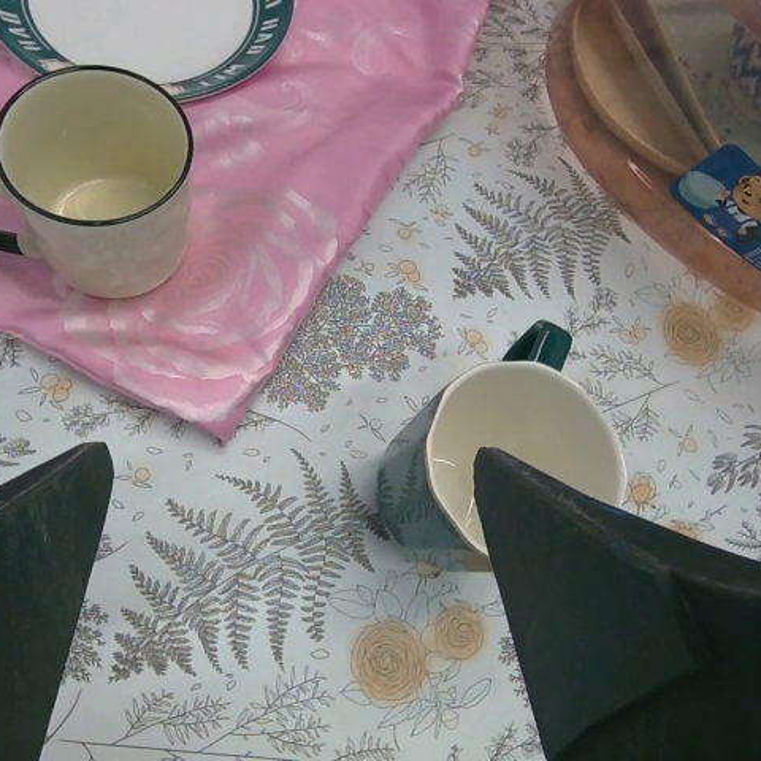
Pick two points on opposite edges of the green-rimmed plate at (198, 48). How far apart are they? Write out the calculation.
Actual size ~ 16.0 cm
Opposite edges: (13, 50), (275, 50)
Size in the image = 275 - 13 = 262 px
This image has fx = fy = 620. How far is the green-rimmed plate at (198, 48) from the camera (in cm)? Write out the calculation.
Distance = focal length * actual size / size in the image = 620 * 16.0 / 262 = 37.9 cm
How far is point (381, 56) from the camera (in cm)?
43.0
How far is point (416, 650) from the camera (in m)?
0.32
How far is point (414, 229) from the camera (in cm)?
39.9
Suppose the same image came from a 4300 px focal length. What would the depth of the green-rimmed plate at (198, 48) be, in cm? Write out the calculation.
Distance = focal length * actual size / size in the image = 4300 * 16.0 / 262 = 262.6 cm
